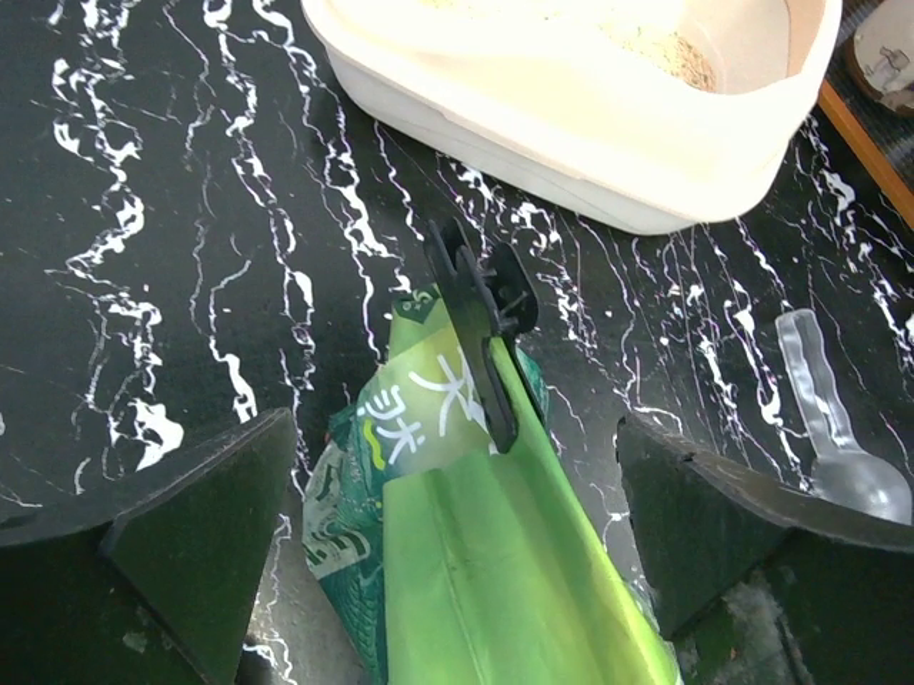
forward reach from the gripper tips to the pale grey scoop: 0.110 m
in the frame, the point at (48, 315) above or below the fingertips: above
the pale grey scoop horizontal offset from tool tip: right by 0.291 m
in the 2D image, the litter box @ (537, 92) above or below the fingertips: above
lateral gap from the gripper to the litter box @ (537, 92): right by 0.048 m
